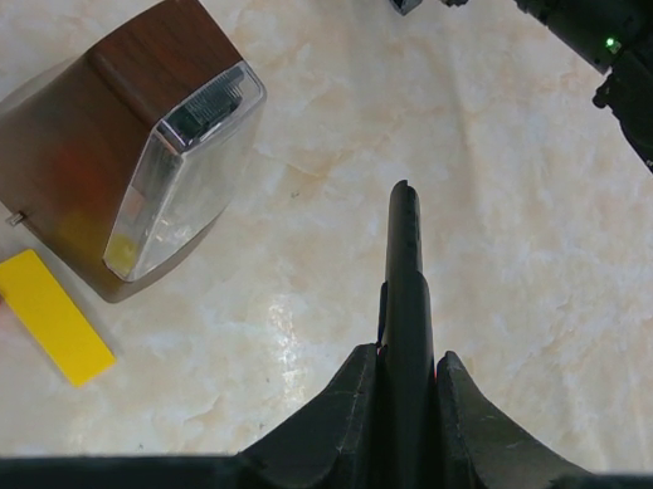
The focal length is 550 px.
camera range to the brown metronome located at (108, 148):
17 centimetres
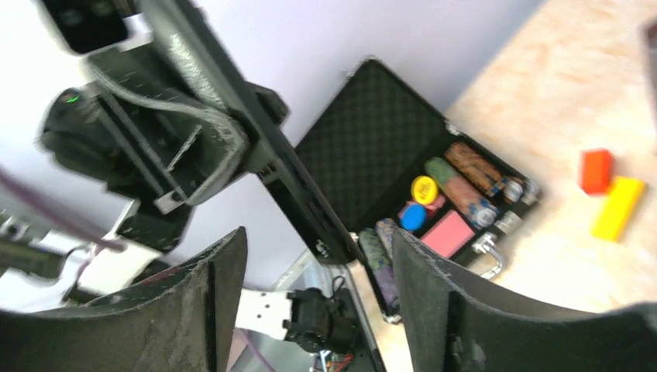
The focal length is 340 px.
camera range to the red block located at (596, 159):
40 centimetres
